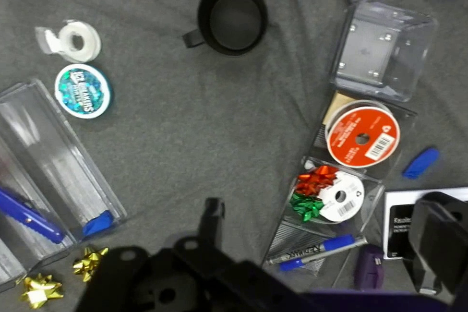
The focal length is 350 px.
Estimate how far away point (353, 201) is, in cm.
57.3
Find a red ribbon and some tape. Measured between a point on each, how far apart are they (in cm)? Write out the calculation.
Red ribbon: at (318, 179), depth ≈ 55.4 cm
Tape: at (55, 44), depth ≈ 50.5 cm
Offset in the image plane ≈ 43.1 cm
Depth offset = 55.4 - 50.5 = 4.9 cm
Distance = √(offset in the image plane² + depth offset²) = √(43.1² + 4.9²) = 43.4 cm
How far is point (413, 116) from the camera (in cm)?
54.7
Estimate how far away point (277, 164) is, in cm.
57.6
